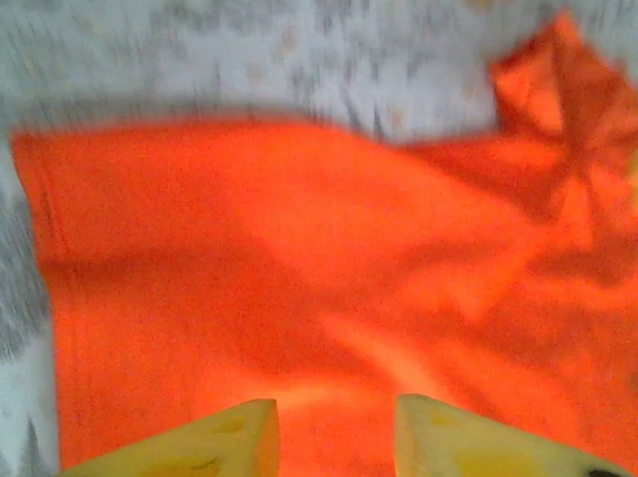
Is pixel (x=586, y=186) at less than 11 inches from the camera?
no
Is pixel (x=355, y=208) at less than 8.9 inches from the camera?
no
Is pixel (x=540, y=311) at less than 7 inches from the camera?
no
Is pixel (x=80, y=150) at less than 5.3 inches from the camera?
no
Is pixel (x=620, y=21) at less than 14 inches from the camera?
no
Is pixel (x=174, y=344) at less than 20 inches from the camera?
yes
